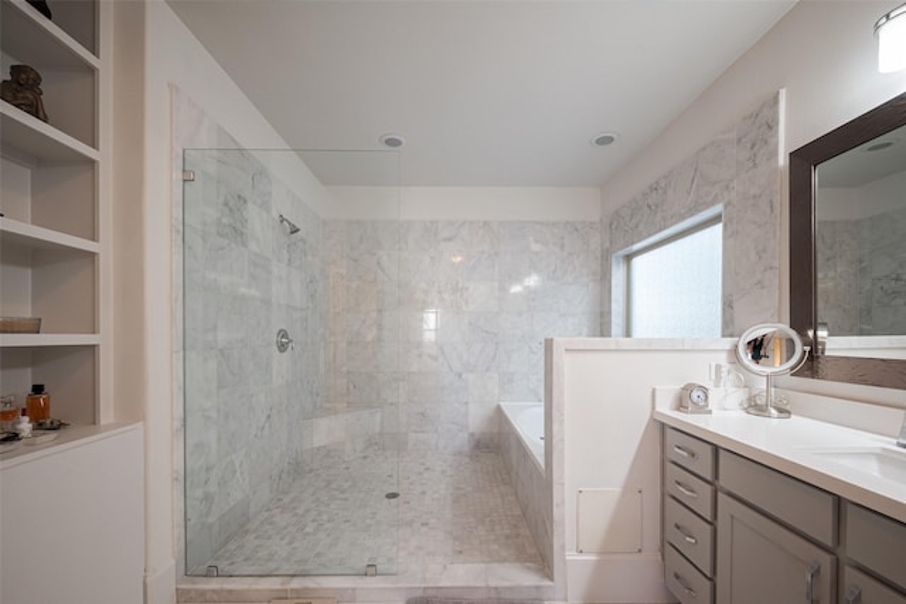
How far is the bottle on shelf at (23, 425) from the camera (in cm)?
110.0
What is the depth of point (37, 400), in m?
1.202
